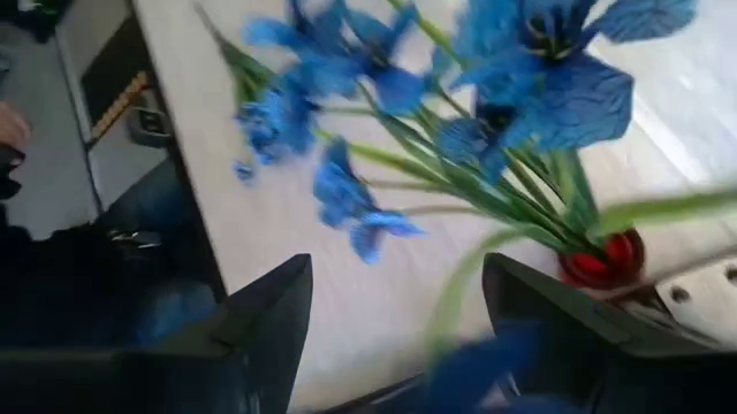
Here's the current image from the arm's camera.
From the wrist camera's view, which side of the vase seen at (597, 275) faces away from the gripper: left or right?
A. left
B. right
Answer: B
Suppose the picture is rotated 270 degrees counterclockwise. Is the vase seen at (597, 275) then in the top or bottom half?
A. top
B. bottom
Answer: B
